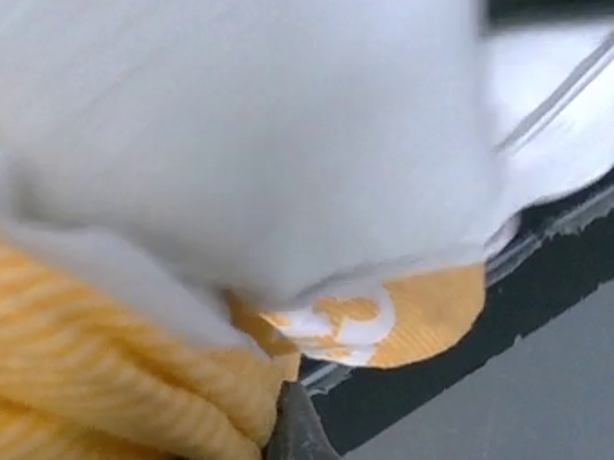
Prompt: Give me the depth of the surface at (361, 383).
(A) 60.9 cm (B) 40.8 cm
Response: (B)

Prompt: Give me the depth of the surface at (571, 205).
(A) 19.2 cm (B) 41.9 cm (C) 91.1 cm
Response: (B)

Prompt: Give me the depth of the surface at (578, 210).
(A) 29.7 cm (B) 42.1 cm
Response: (B)

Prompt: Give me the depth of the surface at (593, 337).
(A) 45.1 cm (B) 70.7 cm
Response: (A)

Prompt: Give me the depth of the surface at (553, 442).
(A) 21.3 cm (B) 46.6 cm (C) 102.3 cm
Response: (B)

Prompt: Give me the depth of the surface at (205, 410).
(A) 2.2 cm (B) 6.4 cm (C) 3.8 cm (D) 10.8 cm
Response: (D)

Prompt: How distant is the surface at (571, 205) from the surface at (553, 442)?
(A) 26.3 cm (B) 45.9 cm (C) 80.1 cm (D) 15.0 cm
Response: (D)

